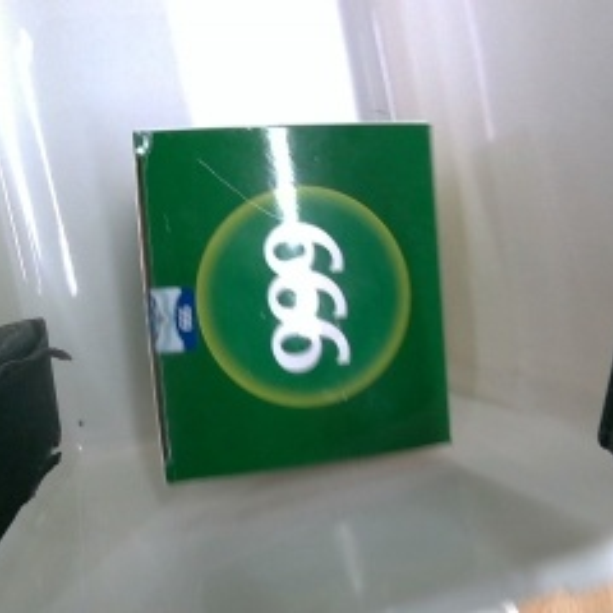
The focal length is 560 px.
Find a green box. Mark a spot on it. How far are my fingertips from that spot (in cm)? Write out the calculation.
Where the fingertips would meet: pixel (326, 338), depth ≈ 11.2 cm
Green box: pixel (289, 226), depth ≈ 14.1 cm
Forward = object depth - fingertip depth = 14.1 - 11.2 = 2.9 cm
Right of the fingertips ≈ -0.7 cm
Down from the fingertips ≈ -2.7 cm
Distance = √(forward² + right² + down²) = √(2.9² + (-0.7)² + (-2.7)²) = 4.0 cm
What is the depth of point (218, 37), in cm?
20.9
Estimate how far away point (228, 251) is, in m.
0.139
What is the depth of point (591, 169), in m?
0.241
